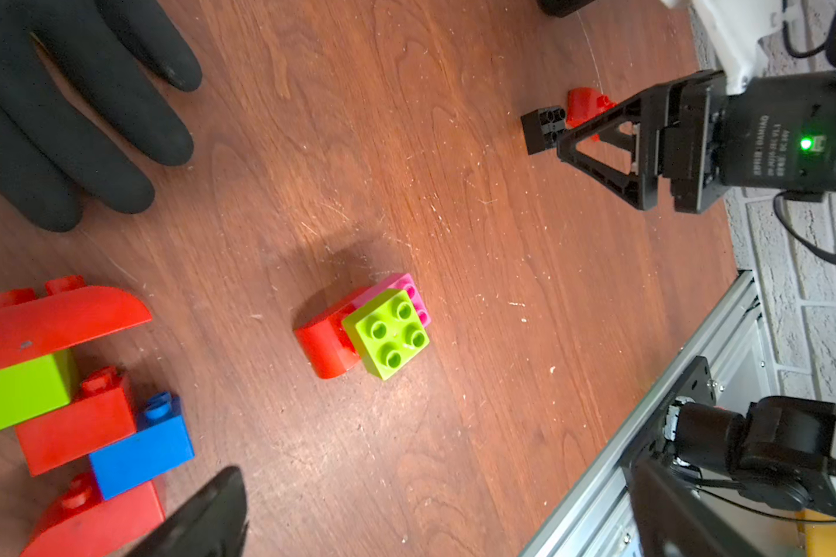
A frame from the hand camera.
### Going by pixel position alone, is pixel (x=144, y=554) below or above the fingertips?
Pixel (x=144, y=554) appears below the fingertips in the picture.

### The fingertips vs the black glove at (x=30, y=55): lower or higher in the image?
In the image, the fingertips appear lower than the black glove at (x=30, y=55).

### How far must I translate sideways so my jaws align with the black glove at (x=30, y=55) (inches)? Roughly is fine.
About 6 inches to the left, I think.

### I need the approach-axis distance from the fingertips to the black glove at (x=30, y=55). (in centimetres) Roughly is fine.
About 11 centimetres.

